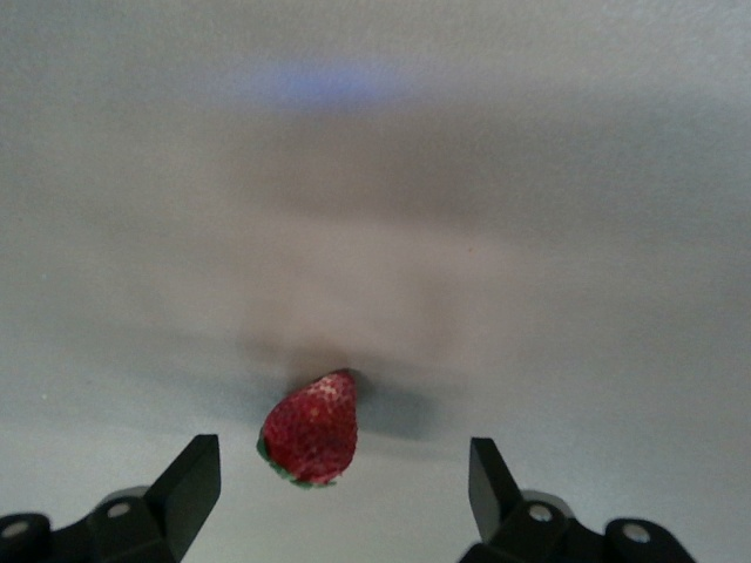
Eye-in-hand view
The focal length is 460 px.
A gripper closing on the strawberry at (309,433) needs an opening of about 3.0 centimetres.
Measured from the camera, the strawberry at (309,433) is 14.0 centimetres away.
